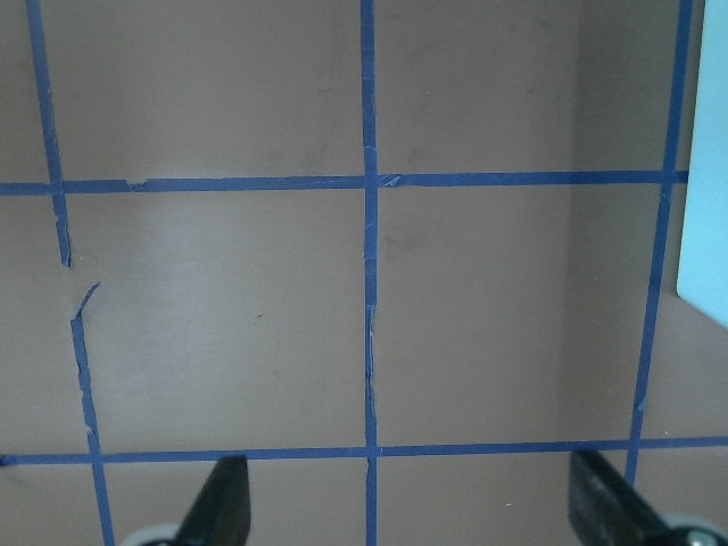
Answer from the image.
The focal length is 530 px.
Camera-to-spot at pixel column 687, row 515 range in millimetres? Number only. 502
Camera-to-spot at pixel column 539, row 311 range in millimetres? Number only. 447
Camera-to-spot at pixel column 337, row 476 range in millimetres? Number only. 483
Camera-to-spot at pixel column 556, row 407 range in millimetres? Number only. 470
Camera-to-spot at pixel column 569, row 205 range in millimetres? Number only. 425
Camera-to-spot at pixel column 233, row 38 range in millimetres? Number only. 389
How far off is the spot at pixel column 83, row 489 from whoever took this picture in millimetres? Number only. 481
